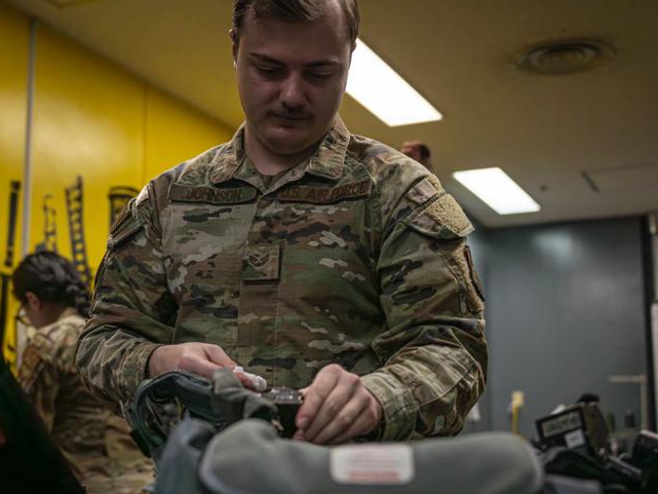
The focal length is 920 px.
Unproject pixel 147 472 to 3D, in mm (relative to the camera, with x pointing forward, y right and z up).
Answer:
(2731, -544, -676)

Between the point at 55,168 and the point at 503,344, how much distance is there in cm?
540

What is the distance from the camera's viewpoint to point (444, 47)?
429 cm

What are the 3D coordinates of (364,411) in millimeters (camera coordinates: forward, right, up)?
(958, 37, -170)

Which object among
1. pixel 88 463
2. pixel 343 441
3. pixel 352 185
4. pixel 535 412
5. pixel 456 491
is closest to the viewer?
pixel 456 491

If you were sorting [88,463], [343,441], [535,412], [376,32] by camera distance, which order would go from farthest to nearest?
[535,412]
[376,32]
[88,463]
[343,441]

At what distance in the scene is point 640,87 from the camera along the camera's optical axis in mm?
4825

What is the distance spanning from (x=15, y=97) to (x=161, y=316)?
2648mm

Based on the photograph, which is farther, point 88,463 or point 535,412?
point 535,412

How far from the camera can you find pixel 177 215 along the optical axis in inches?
52.3

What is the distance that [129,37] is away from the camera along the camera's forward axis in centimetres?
407

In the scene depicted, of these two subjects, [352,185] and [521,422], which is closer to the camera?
[352,185]

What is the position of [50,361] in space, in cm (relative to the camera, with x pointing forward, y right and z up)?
(263, -81, -33)

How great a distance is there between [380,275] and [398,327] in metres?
0.10

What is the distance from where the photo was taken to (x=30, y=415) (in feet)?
3.02

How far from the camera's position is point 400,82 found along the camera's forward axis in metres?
4.76

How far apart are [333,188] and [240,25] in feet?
0.86

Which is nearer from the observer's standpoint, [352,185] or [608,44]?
[352,185]

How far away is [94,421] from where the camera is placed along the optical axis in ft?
8.83

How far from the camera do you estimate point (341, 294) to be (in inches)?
48.6

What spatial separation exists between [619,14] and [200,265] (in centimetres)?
317

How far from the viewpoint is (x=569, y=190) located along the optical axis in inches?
276

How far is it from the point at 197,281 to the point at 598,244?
7264 mm
